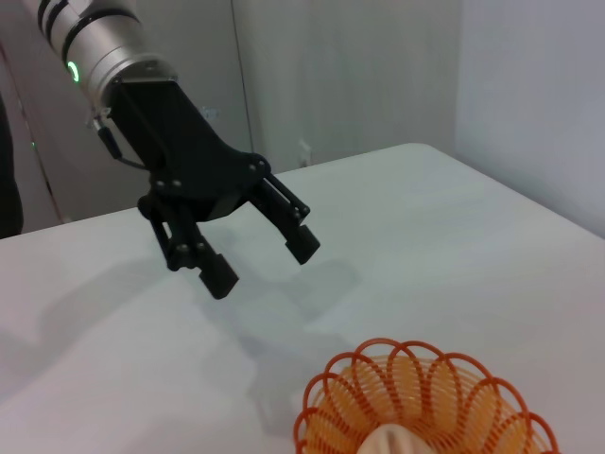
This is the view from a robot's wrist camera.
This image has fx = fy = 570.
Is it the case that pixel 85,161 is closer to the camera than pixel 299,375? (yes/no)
no
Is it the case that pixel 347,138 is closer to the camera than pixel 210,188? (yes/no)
no
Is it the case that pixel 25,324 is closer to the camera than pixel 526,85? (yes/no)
yes
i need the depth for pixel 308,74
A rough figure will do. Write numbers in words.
one thousand three hundred sixty-nine millimetres
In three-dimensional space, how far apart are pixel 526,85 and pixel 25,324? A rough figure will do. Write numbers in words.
five hundred ninety-two millimetres
